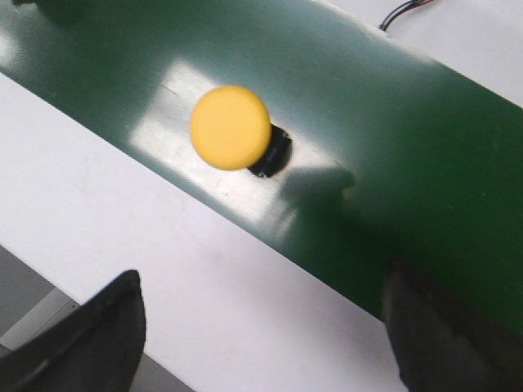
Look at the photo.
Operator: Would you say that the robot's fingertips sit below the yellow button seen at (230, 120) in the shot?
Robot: Yep.
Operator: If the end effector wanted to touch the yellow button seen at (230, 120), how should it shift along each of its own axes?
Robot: Shift 0.5 inches left, 1.7 inches up and 1.5 inches forward.
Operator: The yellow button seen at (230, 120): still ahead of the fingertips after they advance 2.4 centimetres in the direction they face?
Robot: yep
